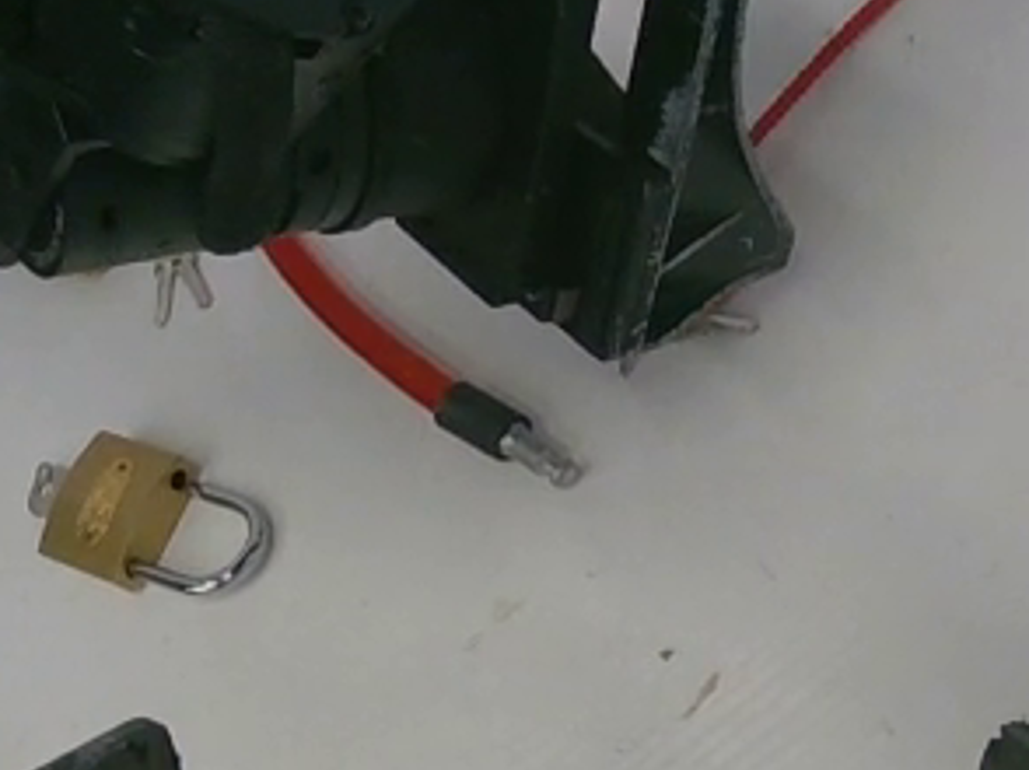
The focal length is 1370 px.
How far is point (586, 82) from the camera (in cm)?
30.3
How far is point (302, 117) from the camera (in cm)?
23.6
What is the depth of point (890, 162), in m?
0.41
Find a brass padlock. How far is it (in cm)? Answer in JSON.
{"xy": [113, 509], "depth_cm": 45.0}
